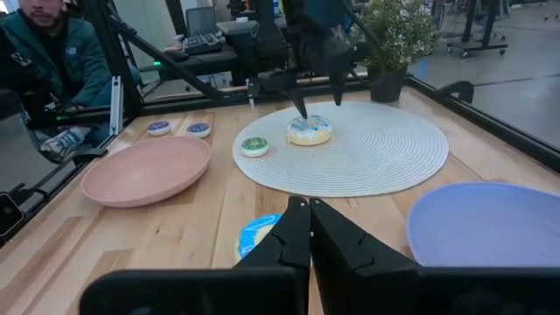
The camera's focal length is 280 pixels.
So how far away from us is the donut seen at (310, 131) in this picture (centimetres)?
around 50.1 cm
Tell me the distance from the camera to the spot at pixel (104, 178). I need it in centimetres.
around 45.1 cm
If I'm looking through this camera, how far away is the spot at pixel (38, 113) (centimetres)?
around 72.6 cm
From the camera's point of view, is the spot at pixel (230, 198) or the spot at pixel (511, 38) farther away?
the spot at pixel (511, 38)
Depth estimate for the spot at pixel (316, 233), please. I need it in centimetres.
around 8.5 cm
Does the spot at pixel (224, 282) appear closer to the camera than the spot at pixel (187, 45) in this picture?
yes
